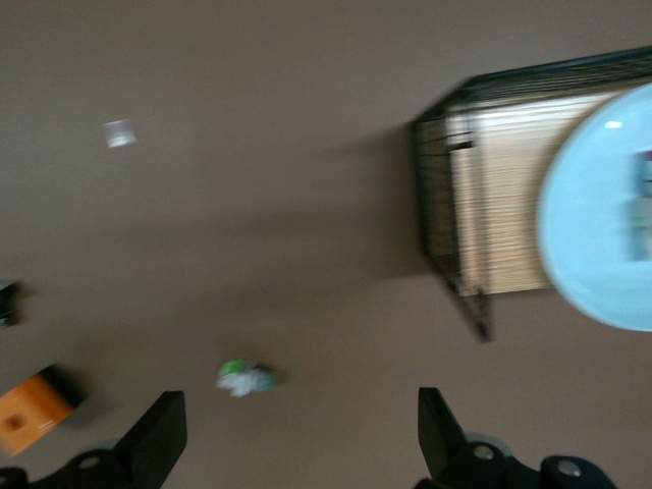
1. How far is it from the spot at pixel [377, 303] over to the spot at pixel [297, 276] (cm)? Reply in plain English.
The straight-line distance between the spot at pixel [377, 303] and the spot at pixel [297, 276] is 10.7 cm.
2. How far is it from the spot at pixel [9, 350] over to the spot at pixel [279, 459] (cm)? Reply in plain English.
The straight-line distance between the spot at pixel [9, 350] and the spot at pixel [279, 459] is 41.9 cm.
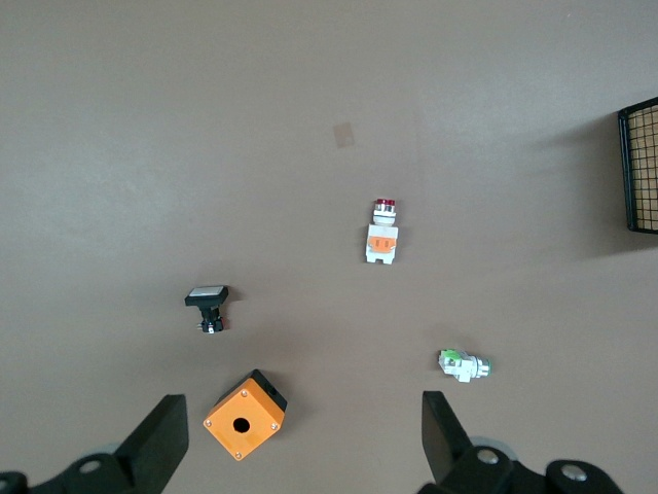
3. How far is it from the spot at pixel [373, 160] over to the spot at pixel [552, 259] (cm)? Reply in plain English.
The straight-line distance between the spot at pixel [373, 160] and the spot at pixel [552, 259] is 27.4 cm.
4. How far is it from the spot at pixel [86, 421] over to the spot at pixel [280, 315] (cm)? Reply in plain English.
The straight-line distance between the spot at pixel [86, 421] and the spot at pixel [280, 315] is 33.9 cm.
